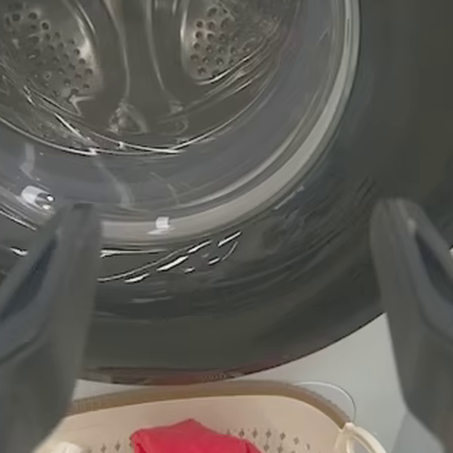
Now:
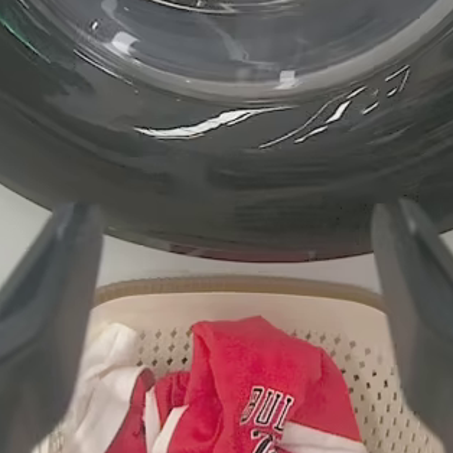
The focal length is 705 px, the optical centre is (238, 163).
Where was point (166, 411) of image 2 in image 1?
out of view
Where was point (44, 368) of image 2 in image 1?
on the gripper
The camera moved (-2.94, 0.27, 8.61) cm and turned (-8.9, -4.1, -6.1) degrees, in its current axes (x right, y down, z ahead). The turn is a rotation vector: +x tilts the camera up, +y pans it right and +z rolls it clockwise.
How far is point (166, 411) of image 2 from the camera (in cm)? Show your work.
In image 1: out of view, so can't triangulate
Depth by eye ≈ 50.9 cm
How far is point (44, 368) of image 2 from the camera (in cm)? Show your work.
In image 1: it moves with the camera, so can't triangulate
Depth by eye ≈ 8.2 cm
